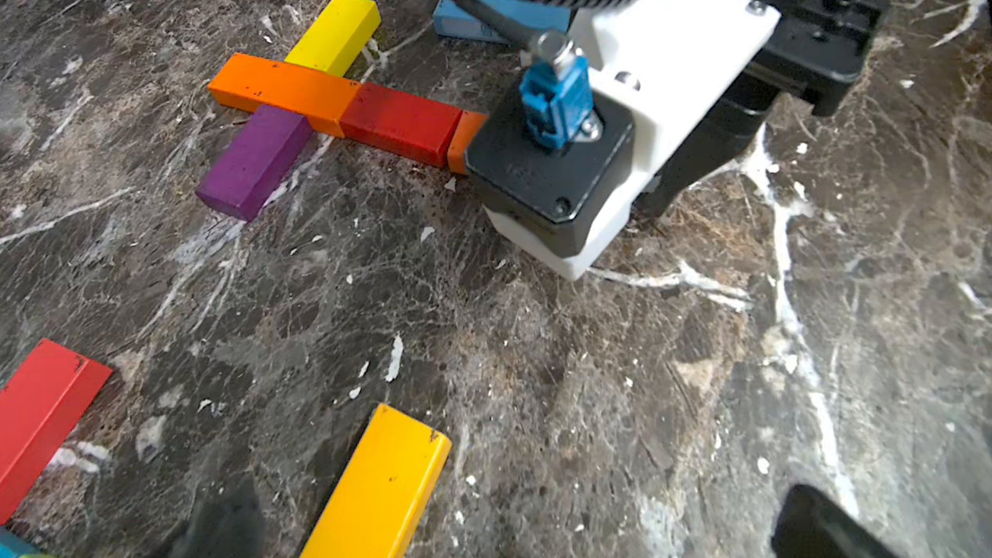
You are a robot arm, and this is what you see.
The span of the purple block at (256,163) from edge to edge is 3.2 cm.
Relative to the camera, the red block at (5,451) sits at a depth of 20.4 cm.
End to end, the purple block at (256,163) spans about 6.0 cm.
